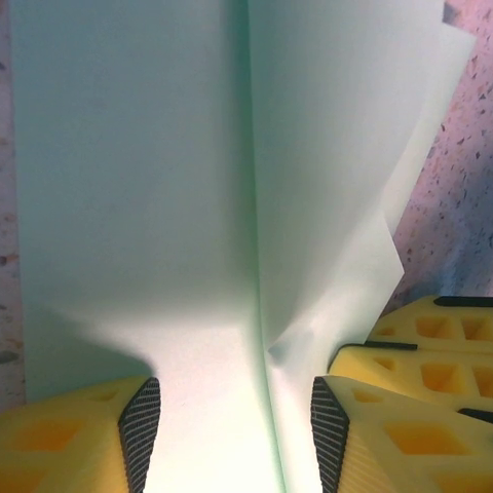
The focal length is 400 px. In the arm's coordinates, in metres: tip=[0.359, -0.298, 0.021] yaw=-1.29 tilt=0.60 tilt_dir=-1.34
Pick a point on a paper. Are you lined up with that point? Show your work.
Paper: pixel (152, 240)
Spot straight below the gripper: (210, 366)
Offset right in the picture ≈ -0.011 m
Offset up in the picture ≈ 0.040 m
Picture right, in the arm's axes = (cos(yaw), sin(yaw)) = (cos(-1.29), sin(-1.29)) = (0.277, -0.961)
Picture up, in the arm's axes = (-sin(yaw), cos(yaw)) = (0.961, 0.277)
Move = offset right × picture right + offset up × picture up = -0.011 × (0.277, -0.961) + 0.040 × (0.961, 0.277) = (0.035, 0.022) m
New position = tip + move = (0.359, -0.298) + (0.035, 0.022) = (0.394, -0.276) m
Distance to move = √(0.035² + 0.022²) = 0.041 m
Lined up (within 0.02 m)? 0.041 ≥ 0.02, so no
